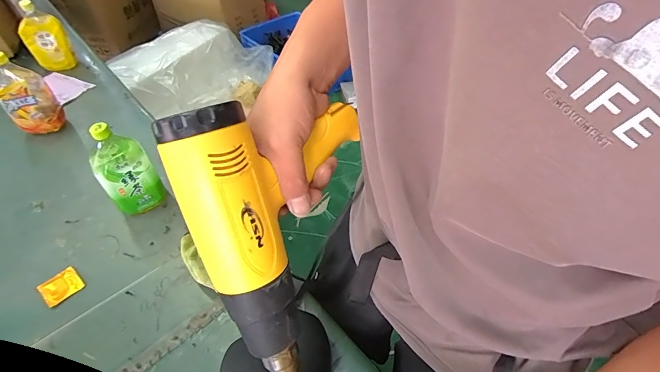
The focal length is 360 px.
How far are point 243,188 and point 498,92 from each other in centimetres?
19.1

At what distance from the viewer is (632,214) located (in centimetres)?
15.0

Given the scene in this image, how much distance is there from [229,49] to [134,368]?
1.74m

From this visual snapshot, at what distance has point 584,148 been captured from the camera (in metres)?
0.15

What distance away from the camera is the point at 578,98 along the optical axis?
0.455 feet

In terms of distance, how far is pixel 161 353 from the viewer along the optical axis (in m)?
0.58

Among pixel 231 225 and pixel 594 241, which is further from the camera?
pixel 231 225

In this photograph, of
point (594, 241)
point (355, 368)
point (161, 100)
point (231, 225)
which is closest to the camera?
point (594, 241)

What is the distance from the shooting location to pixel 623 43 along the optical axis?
122 mm

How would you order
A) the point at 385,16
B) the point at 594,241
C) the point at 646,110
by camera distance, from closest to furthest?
the point at 646,110 < the point at 594,241 < the point at 385,16

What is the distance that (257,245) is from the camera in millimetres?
290

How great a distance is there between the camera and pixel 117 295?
653mm

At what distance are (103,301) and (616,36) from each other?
77.0cm

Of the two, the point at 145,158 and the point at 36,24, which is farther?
the point at 36,24

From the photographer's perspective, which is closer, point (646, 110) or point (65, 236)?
point (646, 110)

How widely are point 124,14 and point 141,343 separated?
250.5 cm

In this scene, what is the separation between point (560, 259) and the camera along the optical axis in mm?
191

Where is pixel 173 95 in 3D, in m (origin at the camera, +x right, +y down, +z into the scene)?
(-0.769, -0.444, 1.767)

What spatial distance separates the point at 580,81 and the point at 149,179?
0.75m

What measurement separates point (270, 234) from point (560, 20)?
238 mm

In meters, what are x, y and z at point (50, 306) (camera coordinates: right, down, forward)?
(-0.493, 0.213, 0.635)

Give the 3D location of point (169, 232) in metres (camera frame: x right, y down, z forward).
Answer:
(-0.329, 0.095, 0.737)

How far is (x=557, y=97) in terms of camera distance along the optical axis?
14.3 cm
